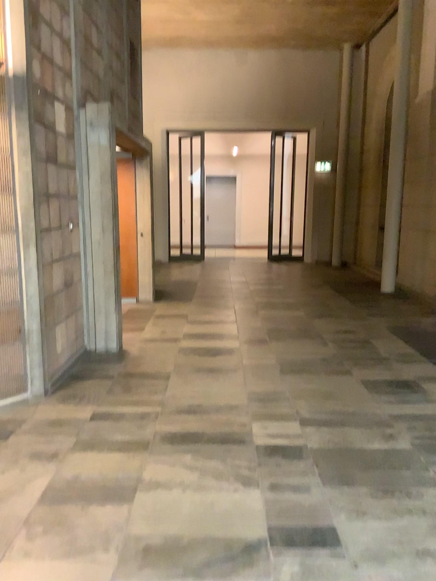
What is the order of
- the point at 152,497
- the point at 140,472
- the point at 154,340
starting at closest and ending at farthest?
the point at 152,497 < the point at 140,472 < the point at 154,340

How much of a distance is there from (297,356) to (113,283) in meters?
1.85

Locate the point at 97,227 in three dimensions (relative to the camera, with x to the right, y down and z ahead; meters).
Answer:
(-1.10, -0.53, 4.46)

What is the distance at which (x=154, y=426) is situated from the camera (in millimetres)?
3029

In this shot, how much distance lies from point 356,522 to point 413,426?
3.69 feet

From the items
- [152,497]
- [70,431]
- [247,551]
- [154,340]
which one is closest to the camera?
[247,551]

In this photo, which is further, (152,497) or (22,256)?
(22,256)

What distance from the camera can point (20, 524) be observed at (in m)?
2.09

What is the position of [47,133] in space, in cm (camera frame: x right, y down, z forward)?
(-125, -111, 355)

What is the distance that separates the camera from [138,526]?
2.08 meters

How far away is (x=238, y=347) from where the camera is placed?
472cm

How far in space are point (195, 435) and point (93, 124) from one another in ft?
9.70

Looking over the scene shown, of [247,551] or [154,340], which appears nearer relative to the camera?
[247,551]

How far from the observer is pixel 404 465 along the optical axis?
2.59 m

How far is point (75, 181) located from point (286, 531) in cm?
328

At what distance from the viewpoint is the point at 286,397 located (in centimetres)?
351

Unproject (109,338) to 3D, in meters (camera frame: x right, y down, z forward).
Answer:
(-1.02, 0.51, 4.55)

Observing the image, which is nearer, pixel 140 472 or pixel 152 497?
pixel 152 497

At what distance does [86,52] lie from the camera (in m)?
4.46

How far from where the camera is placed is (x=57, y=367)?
377cm

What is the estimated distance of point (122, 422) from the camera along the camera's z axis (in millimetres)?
3092

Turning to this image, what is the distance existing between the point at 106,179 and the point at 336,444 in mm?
3057

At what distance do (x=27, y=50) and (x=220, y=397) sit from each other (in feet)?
8.85
